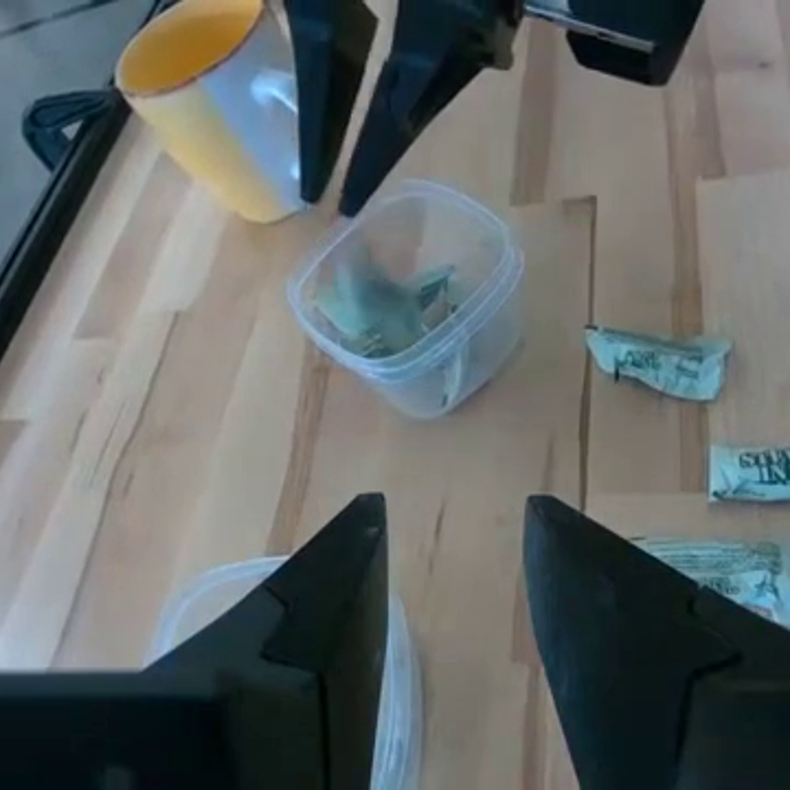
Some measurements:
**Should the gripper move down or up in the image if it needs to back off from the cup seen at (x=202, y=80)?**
down

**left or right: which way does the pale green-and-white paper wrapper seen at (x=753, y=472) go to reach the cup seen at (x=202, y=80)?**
left

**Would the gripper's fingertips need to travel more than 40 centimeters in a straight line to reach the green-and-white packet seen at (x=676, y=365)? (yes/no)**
No.

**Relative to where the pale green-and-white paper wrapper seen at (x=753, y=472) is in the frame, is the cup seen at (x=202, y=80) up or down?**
up

